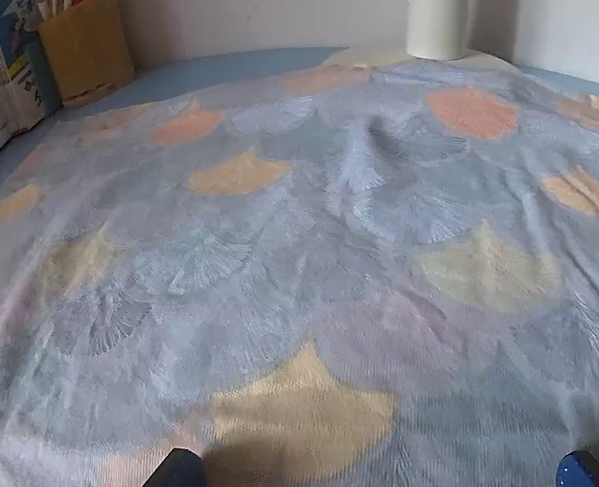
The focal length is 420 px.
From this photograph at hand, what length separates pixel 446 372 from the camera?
13.8 cm

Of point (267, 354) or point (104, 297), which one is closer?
point (267, 354)

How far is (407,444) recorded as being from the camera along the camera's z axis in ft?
0.395

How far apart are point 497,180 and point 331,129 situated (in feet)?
0.361

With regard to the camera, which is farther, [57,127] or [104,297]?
[57,127]

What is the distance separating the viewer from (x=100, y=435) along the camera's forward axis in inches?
5.38

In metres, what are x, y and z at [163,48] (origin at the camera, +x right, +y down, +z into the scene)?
(-0.182, -0.257, 0.486)

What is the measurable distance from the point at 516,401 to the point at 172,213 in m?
0.193

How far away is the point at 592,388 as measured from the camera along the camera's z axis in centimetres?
12.1

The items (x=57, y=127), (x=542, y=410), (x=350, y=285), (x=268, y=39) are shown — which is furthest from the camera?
(x=268, y=39)

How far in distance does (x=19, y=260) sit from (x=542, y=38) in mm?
493

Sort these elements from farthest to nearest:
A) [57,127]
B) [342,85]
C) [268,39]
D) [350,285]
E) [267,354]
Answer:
1. [268,39]
2. [57,127]
3. [342,85]
4. [350,285]
5. [267,354]

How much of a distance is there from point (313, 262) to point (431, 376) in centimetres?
7.4

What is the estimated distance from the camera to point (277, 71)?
393 mm

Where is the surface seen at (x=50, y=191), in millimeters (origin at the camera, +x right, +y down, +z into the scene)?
(-196, -50, 288)

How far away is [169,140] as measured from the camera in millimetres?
298

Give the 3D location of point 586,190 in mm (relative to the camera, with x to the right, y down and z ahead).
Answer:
(167, -40, 208)

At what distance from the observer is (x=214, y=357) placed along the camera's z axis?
15.6cm

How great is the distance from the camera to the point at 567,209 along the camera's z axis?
19.7 cm

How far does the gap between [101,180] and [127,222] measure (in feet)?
0.235

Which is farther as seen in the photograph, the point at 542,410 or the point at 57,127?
the point at 57,127

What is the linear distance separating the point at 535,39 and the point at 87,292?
44.9cm

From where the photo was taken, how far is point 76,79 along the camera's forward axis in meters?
0.426
